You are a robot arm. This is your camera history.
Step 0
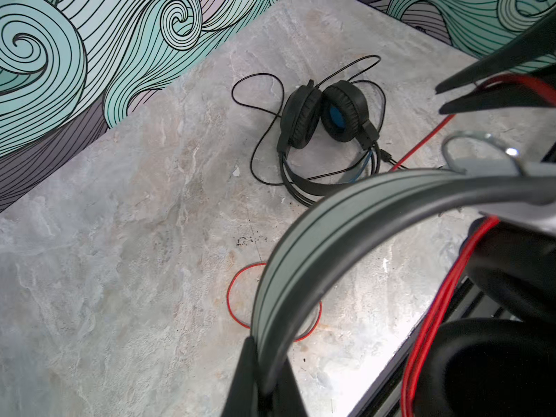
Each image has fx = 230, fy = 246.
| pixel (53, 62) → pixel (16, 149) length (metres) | 0.187 |
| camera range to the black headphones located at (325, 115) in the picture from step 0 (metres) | 0.481 |
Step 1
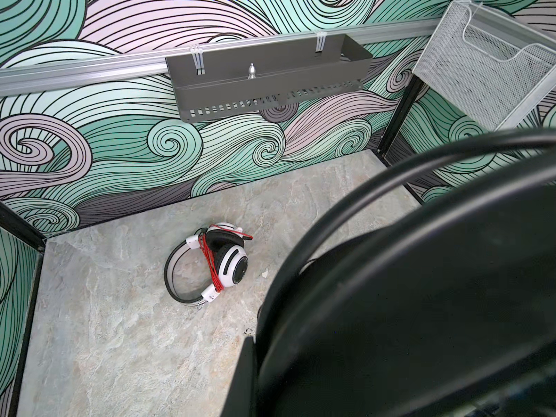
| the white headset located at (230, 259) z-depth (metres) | 0.535 |
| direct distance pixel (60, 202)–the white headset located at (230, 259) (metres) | 0.506 |
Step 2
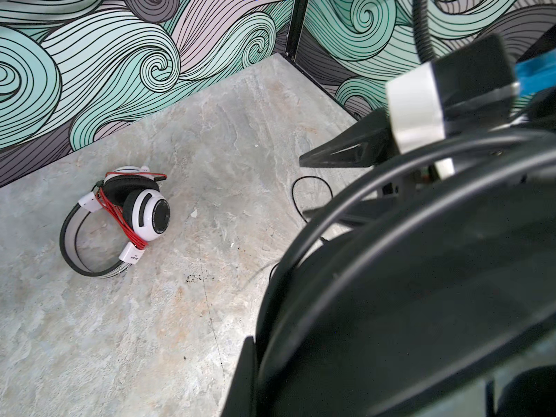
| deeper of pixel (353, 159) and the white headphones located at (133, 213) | white headphones located at (133, 213) |
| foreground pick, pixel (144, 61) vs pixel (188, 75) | pixel (144, 61) |
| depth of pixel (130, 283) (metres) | 0.445 |
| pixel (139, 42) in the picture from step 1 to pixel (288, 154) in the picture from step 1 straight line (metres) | 0.505 |
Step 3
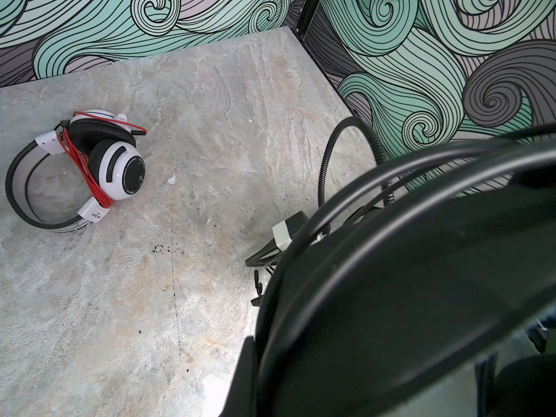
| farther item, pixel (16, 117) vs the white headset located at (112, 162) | pixel (16, 117) |
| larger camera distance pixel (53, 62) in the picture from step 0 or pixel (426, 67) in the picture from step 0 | pixel (426, 67) in the picture from step 0 |
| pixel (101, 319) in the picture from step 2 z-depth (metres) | 0.410 |
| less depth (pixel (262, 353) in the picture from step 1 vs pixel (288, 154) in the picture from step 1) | pixel (262, 353) in the picture from step 1 |
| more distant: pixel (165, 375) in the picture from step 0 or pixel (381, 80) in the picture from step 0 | pixel (381, 80) in the picture from step 0 |
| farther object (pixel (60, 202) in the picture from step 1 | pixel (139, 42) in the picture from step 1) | pixel (60, 202) in the picture from step 1 |
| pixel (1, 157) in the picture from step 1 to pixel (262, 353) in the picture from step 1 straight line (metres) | 0.732 |
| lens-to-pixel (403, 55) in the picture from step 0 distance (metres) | 0.582 |
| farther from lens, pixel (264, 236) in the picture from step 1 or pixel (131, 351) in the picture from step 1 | pixel (264, 236) in the picture from step 1 |
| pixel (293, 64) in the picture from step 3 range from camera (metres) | 0.726 |
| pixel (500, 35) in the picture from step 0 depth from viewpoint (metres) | 0.577 |
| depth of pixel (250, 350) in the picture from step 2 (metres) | 0.082 |
